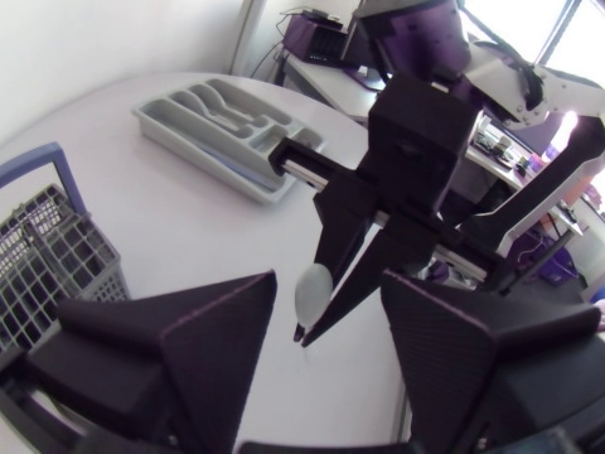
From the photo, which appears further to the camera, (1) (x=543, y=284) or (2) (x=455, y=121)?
(1) (x=543, y=284)

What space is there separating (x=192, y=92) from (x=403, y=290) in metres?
0.649

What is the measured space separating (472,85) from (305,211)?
388 mm

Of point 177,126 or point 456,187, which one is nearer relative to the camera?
point 177,126

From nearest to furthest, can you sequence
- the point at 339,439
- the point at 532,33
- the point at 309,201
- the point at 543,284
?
the point at 339,439 → the point at 309,201 → the point at 532,33 → the point at 543,284

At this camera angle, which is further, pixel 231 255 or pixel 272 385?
pixel 231 255

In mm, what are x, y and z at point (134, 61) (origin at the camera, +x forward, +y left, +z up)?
(650, 527, 484)

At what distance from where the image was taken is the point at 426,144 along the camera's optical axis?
105 millimetres

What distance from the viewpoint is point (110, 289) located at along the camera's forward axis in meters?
0.242

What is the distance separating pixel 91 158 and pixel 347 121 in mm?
720

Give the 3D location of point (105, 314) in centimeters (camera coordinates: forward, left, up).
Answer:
(4.7, 4.1, -1.9)

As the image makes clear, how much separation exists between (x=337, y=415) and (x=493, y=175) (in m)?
2.279

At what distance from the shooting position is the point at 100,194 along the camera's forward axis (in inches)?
15.09

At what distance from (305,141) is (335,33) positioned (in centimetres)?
83.8

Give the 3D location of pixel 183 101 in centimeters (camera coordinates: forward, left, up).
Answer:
(56.9, 27.9, 27.9)

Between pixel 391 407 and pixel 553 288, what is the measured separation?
2.809 m

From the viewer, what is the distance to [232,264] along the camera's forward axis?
395 millimetres

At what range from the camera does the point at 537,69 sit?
0.404 ft

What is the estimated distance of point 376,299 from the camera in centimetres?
42.9

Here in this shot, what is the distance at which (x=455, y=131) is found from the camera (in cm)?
9.7

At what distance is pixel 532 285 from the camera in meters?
1.827

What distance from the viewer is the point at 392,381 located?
1.116 ft

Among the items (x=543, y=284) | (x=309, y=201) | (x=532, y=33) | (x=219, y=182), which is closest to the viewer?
(x=219, y=182)
